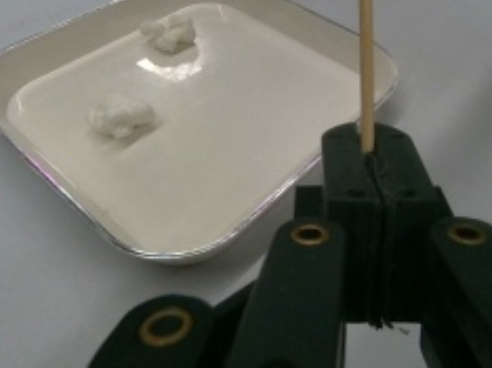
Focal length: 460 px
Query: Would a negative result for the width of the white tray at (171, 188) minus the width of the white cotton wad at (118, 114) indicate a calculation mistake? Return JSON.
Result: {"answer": "yes"}
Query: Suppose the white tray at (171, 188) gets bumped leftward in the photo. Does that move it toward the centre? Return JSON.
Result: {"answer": "no"}
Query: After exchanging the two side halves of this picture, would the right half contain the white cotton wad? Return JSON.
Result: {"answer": "yes"}
